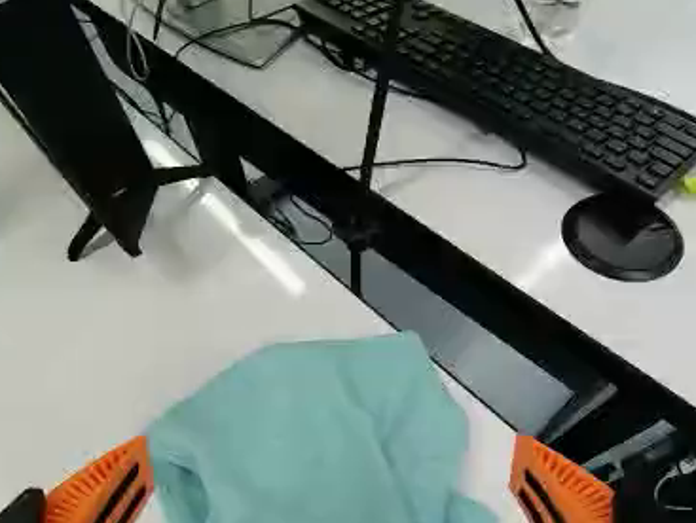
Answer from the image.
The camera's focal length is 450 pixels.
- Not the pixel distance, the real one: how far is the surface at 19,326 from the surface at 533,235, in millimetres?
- 437 mm
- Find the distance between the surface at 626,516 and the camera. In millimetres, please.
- 109 mm
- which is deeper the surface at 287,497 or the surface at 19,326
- the surface at 19,326
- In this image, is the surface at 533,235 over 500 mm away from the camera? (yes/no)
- no
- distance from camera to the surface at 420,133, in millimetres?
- 475 mm
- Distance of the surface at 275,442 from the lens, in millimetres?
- 241 mm
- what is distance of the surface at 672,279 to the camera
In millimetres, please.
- 362 mm
